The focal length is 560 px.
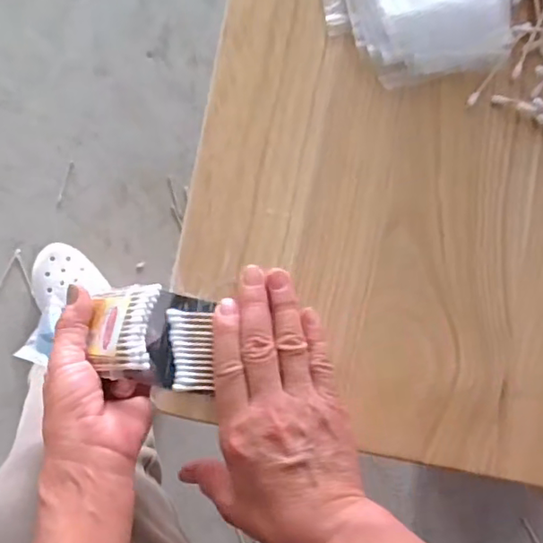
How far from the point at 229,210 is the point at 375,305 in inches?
4.61

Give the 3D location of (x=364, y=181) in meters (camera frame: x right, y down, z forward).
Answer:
(0.059, -0.055, 0.413)

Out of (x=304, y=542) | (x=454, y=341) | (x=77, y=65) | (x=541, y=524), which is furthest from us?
(x=77, y=65)

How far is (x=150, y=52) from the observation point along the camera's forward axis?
99.6 centimetres

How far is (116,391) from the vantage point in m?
0.36

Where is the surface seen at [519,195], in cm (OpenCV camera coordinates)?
(16.4, -4.5, 42.7)

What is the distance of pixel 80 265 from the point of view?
32.56 inches

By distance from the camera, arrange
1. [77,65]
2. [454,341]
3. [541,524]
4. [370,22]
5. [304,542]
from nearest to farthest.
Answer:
1. [304,542]
2. [454,341]
3. [370,22]
4. [541,524]
5. [77,65]

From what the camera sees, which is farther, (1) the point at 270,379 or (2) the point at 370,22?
(2) the point at 370,22

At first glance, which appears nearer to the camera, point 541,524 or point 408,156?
point 408,156

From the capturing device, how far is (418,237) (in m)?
0.41

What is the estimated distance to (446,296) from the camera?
40.2 cm

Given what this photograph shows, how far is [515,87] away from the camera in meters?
0.45

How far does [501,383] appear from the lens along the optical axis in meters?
0.39

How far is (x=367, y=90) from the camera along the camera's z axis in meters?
0.43

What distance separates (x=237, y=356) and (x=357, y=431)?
93 mm

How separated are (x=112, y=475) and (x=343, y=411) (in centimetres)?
14.7

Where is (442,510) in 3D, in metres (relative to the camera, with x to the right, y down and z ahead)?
(0.253, 0.359, 0.830)

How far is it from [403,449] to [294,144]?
217mm

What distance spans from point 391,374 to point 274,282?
0.322 ft

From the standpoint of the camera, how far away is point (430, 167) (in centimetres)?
43.0

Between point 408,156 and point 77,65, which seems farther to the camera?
point 77,65

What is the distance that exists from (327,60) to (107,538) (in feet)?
1.15
